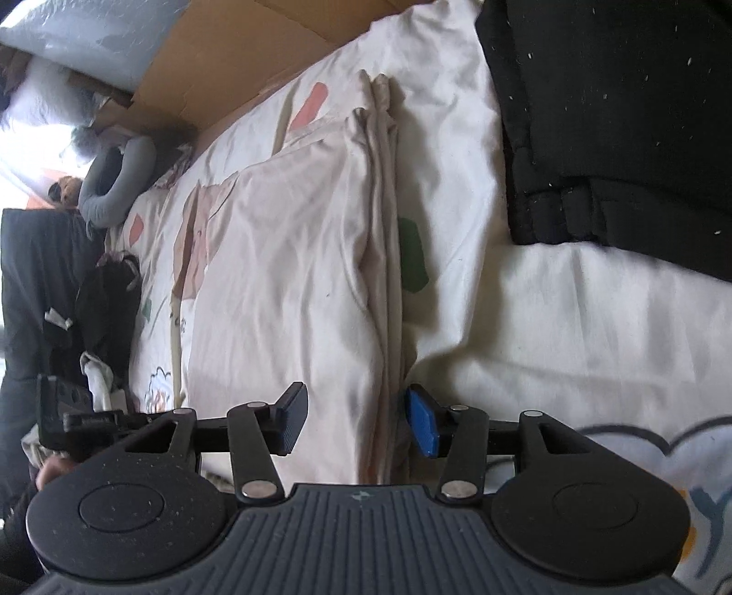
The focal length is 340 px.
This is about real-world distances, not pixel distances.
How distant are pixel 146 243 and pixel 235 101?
361mm

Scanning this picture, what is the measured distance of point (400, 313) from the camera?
163mm

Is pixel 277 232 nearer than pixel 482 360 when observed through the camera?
No

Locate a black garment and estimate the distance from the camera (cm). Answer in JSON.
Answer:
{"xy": [618, 115], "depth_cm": 9.8}

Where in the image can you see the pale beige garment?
(293, 284)

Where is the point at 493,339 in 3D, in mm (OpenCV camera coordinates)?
(62, 14, 153)

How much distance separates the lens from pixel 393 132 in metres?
0.21

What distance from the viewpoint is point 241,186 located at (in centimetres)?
27.1

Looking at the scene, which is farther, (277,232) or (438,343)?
(277,232)

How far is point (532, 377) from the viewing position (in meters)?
0.14

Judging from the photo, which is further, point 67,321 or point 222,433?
point 67,321

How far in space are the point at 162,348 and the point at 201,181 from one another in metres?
0.28

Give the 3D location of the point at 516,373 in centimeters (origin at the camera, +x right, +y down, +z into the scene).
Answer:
(7.0, 2.9, 14.1)

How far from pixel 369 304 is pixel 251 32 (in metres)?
0.49

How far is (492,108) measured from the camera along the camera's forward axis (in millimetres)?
170

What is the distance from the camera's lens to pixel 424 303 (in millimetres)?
168

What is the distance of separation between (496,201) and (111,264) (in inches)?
31.39

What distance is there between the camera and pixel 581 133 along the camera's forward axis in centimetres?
11.6

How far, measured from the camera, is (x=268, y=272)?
0.742ft
